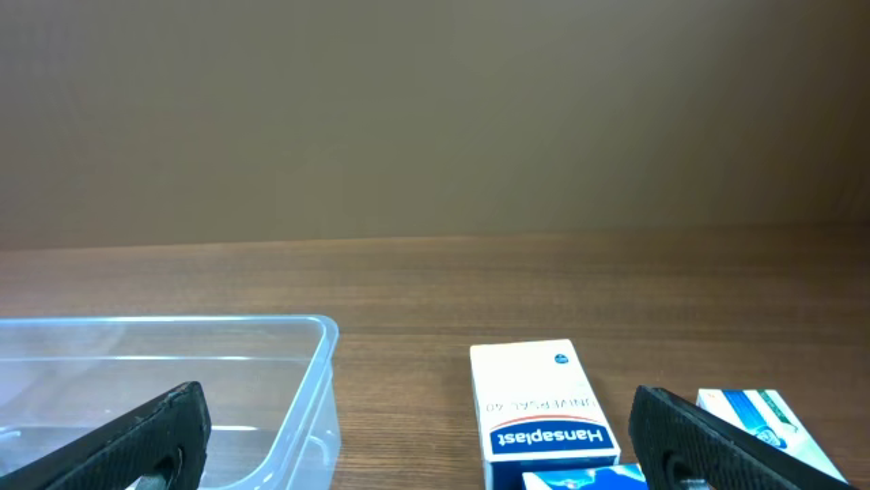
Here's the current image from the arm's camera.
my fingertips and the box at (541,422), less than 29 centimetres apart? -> yes
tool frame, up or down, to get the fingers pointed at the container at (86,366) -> Move the gripper down.
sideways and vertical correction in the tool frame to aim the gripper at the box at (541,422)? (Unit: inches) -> Move the gripper 2.7 inches right and 5.8 inches down.
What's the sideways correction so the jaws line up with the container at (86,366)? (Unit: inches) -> 9.9 inches left.
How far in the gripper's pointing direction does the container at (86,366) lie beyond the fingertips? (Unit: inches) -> It's 7.0 inches.
